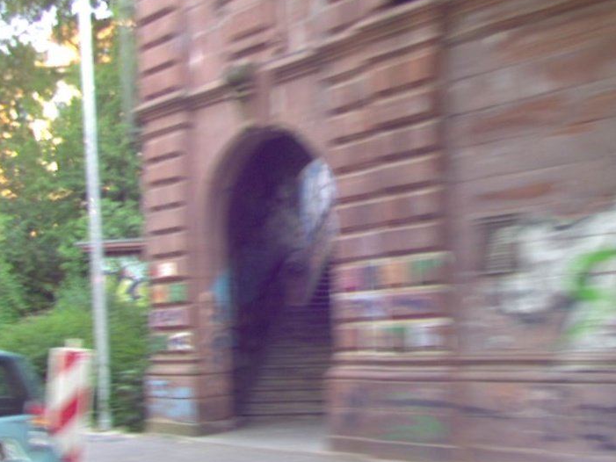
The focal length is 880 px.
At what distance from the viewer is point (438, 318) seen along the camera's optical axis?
820 cm

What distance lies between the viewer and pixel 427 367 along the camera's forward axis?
8302 millimetres

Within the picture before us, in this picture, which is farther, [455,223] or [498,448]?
[455,223]

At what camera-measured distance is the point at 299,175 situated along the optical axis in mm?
18041

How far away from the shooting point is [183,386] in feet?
36.5

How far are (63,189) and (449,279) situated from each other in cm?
1943

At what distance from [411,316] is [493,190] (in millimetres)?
1406

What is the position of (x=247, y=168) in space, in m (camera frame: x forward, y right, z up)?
(11.82, -0.77, 0.78)

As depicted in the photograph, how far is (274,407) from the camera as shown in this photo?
12.9m

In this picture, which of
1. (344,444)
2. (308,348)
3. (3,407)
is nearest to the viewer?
(3,407)

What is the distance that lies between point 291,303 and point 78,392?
378 inches

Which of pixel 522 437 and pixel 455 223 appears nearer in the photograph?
pixel 522 437

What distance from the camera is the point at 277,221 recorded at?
16140 mm

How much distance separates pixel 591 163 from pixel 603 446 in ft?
7.53

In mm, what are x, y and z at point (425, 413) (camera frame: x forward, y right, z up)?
(8186, 1125, -1690)

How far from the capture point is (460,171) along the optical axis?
829cm

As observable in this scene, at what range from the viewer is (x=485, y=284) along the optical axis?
8049mm

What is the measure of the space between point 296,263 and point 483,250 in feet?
29.7

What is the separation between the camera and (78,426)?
7320 mm

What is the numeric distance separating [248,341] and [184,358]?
1866 mm

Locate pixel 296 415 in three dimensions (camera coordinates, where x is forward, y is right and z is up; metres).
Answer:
(12.47, -0.15, -2.58)

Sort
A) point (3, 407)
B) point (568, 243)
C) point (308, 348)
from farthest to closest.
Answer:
point (308, 348), point (568, 243), point (3, 407)

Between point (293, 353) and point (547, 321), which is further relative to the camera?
point (293, 353)
